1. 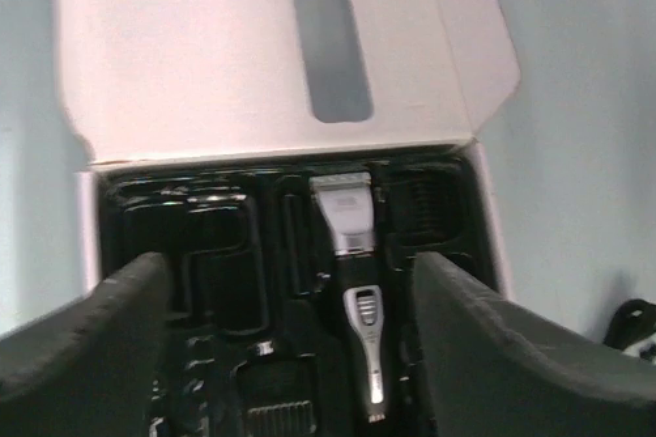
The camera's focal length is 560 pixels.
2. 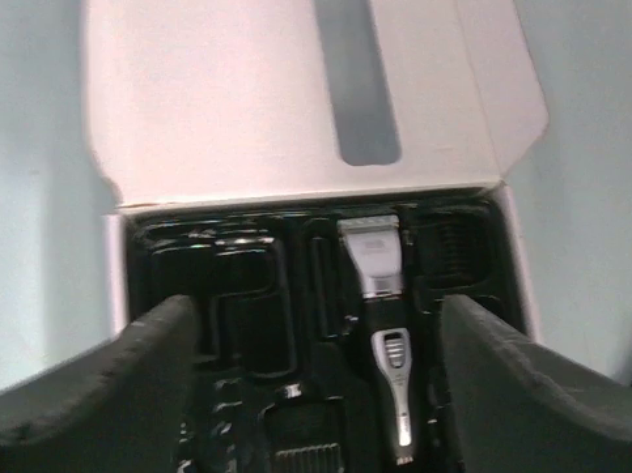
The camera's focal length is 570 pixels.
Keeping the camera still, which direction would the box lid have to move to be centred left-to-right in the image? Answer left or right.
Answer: right
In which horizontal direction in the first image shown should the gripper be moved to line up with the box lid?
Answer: left
